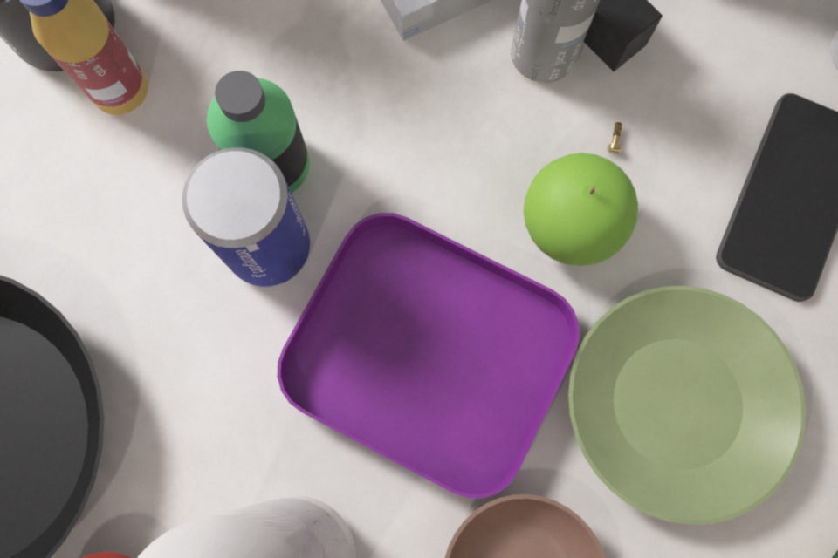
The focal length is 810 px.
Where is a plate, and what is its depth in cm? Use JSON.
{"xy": [687, 404], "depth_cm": 59.2}
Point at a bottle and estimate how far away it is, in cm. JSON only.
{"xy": [258, 123], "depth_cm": 52.9}
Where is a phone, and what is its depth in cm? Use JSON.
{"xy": [787, 202], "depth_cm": 62.3}
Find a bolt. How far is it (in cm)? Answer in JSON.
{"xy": [615, 140], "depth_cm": 63.3}
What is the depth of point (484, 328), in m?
0.605
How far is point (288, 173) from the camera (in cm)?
59.5
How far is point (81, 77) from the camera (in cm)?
58.1
